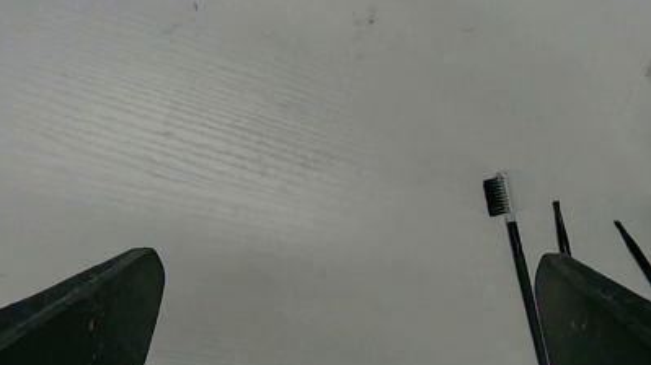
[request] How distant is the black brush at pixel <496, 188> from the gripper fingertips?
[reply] about 239 mm
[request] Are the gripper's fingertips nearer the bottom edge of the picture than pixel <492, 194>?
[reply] yes
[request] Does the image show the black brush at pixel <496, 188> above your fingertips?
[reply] yes
